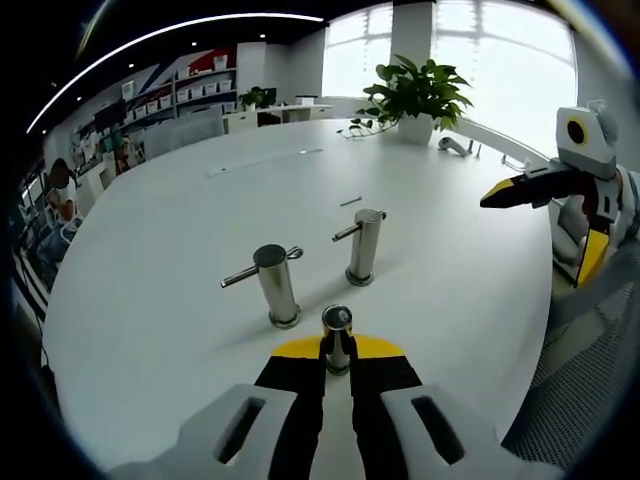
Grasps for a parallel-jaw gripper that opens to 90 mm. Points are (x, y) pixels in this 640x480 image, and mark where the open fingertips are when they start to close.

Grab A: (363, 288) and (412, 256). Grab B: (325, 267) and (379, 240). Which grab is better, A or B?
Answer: B

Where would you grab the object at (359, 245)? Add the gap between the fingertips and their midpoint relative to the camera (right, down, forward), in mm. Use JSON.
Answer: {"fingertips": [[321, 257], [382, 246]], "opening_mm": 51, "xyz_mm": [16, 6, 165]}

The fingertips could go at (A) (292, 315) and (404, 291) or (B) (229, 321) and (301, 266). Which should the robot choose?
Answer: B

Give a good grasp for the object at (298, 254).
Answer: [[216, 304], [324, 282]]

